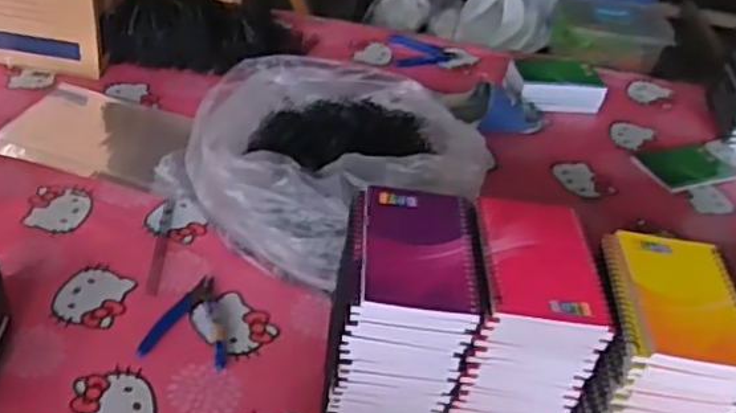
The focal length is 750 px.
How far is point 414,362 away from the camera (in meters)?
0.558

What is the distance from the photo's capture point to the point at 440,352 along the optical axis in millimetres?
551

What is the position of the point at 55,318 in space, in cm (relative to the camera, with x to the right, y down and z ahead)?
(-31.1, 11.2, 72.1)

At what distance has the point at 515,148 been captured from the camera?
110.0cm

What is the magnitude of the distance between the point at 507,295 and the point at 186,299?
36.0cm

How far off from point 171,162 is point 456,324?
502mm

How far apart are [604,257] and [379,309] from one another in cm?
21.4

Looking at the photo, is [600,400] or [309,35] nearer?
[600,400]

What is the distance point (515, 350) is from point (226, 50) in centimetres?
77.4

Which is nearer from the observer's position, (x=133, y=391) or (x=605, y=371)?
(x=605, y=371)

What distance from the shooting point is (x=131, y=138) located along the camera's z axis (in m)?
1.288

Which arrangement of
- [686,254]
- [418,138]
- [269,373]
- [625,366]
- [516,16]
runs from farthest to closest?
[516,16], [418,138], [269,373], [686,254], [625,366]

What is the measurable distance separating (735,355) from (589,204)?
49.7cm

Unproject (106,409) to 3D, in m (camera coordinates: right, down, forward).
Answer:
(-0.236, 0.184, 0.657)

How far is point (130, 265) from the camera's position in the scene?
0.798m

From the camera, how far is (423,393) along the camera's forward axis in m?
0.588

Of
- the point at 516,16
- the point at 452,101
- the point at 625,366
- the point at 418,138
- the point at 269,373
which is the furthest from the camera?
the point at 516,16

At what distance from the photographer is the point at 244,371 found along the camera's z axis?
2.334ft

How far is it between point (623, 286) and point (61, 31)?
0.860 m

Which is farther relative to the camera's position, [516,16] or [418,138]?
[516,16]

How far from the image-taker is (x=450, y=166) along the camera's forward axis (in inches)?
29.95

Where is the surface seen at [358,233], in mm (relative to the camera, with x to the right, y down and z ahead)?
(-8, 21, 573)

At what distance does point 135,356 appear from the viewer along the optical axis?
2.314 feet
